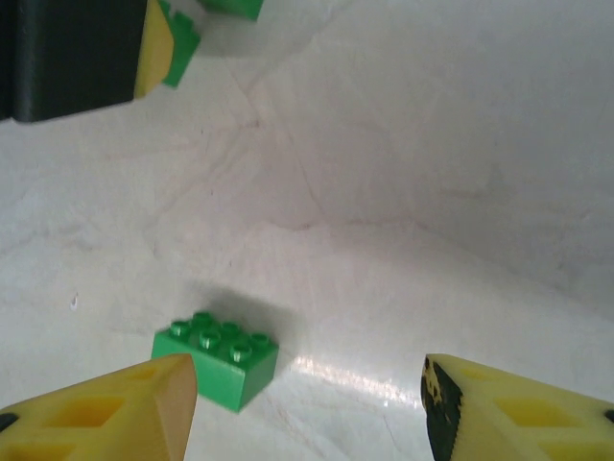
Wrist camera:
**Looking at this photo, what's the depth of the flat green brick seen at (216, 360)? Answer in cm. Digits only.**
15.6

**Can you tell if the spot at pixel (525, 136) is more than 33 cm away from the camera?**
No

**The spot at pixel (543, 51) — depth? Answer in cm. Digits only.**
13.5

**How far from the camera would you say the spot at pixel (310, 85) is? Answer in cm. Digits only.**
16.8

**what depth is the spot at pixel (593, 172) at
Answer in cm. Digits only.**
13.1

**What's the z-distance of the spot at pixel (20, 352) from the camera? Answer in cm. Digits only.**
25.1

